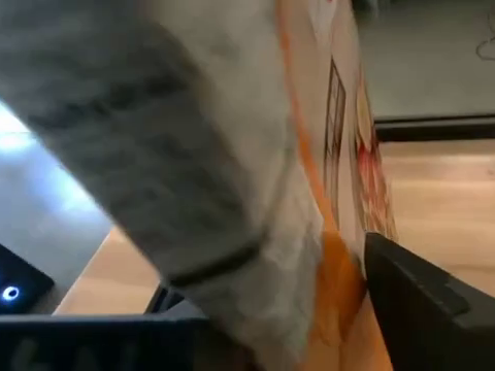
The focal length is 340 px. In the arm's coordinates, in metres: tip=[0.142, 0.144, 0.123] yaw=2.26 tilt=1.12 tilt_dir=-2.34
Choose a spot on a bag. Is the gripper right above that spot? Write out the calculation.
Bag: at (323, 186)
Where the gripper would land: (325, 246)
Gap right in the picture ≈ 0.005 m
Gap up in the picture ≈ -0.008 m (measured in the arm's xy plane; from this camera angle, the point appears above the landing spot)
Picture right, in the arm's axes = (cos(yaw), sin(yaw)) = (cos(2.26), sin(2.26)) = (-0.636, 0.772)
Picture up, in the arm's axes = (-sin(yaw), cos(yaw)) = (-0.772, -0.636)
Move = gap right × picture right + gap up × picture up = 0.005 × (-0.636, 0.772) + (-0.008) × (-0.772, -0.636) = (0.003, 0.009) m
New position = tip + move = (0.142, 0.144) + (0.003, 0.009) = (0.145, 0.153) m
Distance to move = √(0.003² + 0.009²) = 0.009 m
Lined up (within 0.02 m)? 0.009 < 0.02, so yes
